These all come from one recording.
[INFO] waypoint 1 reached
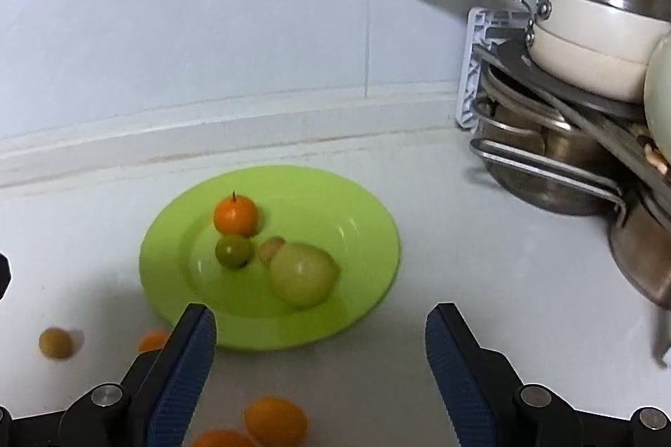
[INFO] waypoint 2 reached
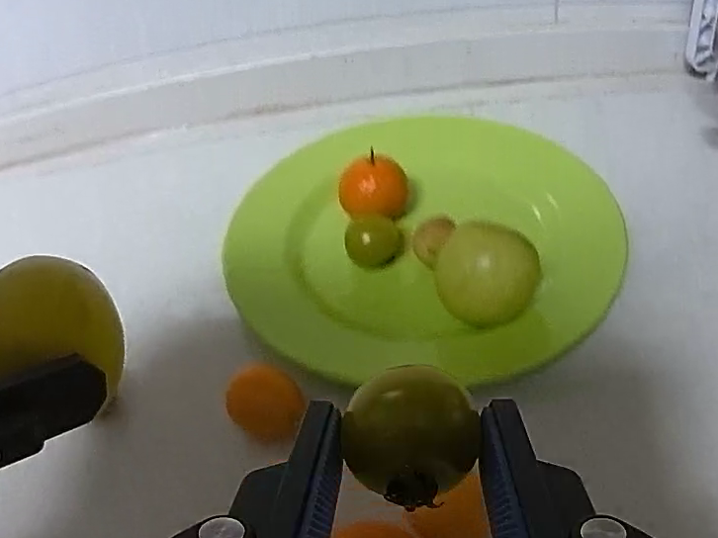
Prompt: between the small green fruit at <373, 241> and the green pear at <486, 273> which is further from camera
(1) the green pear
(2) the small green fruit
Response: 2

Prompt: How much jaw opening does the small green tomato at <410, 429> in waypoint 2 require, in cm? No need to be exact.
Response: 3 cm

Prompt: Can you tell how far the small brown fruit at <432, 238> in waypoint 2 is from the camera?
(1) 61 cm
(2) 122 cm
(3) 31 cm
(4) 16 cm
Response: 3

